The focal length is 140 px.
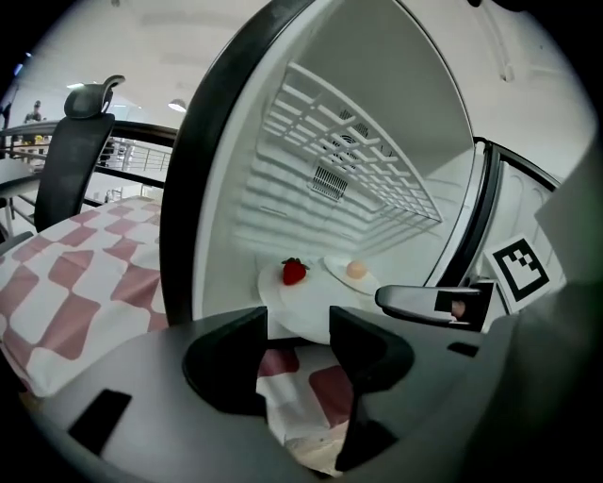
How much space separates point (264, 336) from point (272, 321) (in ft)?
0.17

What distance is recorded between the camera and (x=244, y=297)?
14.0 cm

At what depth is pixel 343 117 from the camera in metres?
0.24

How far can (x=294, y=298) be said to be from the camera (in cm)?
17.8

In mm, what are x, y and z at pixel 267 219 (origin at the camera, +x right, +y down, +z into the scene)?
(-69, -42, 281)

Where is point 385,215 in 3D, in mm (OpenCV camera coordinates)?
(225, -66, 343)

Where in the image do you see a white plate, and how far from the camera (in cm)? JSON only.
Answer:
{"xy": [301, 301], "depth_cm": 18.0}

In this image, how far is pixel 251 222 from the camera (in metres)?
0.27

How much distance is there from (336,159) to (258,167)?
0.447ft

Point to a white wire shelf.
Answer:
(358, 161)

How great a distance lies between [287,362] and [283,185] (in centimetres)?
28.2

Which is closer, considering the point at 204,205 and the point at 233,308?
the point at 204,205

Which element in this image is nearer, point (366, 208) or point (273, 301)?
point (273, 301)

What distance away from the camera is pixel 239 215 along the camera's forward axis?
25.5cm

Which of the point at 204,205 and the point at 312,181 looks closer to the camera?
the point at 204,205

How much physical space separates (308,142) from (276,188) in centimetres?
10.6

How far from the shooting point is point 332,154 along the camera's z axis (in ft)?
0.64

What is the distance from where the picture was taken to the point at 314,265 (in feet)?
0.93

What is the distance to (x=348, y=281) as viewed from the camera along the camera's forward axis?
0.27m
